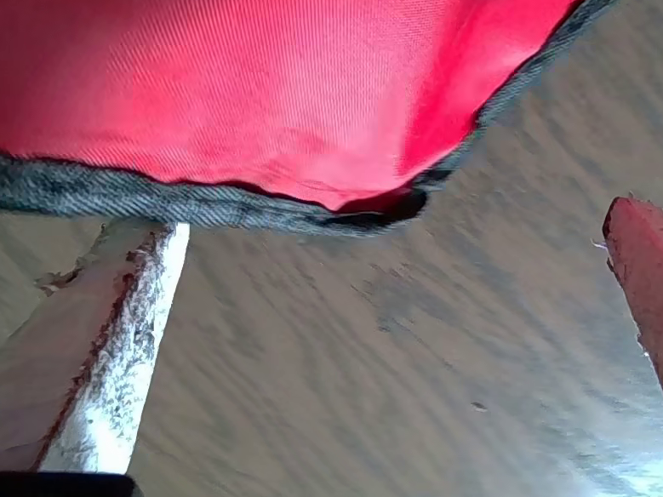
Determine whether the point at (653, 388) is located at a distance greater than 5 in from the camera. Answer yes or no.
yes
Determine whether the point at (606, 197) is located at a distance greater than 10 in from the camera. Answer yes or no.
no
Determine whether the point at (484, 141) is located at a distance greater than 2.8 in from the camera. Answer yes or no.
yes
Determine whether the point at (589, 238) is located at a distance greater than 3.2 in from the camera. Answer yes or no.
yes
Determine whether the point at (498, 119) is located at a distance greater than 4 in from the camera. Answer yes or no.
yes
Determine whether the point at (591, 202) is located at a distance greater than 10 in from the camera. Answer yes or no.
no
